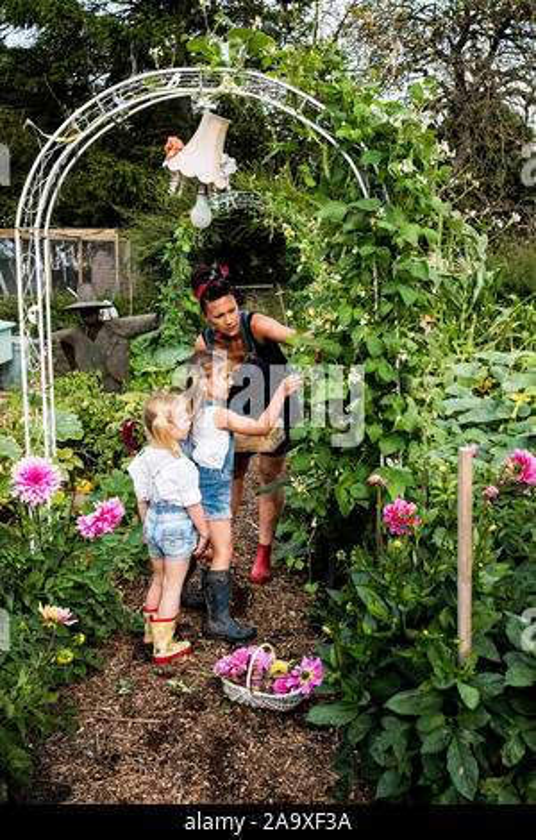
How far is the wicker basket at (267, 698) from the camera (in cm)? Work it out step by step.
Endpoints: (255, 647), (295, 708)
Actual span: about 22.5 cm
Apparent span = sqrt((295 - 255)^2 + (708 - 647)^2) = 73 px
Focal length: about 730 px
Distance = focal length * actual span / apparent span = 730 * 22.5 / 73 = 225.0 cm
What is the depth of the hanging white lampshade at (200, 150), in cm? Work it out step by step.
Endpoints: (206, 111), (206, 185)
Actual span: about 32.1 cm
Apparent span = 185 - 111 = 74 px
Distance = focal length * actual span / apparent span = 730 * 32.1 / 74 = 316.7 cm
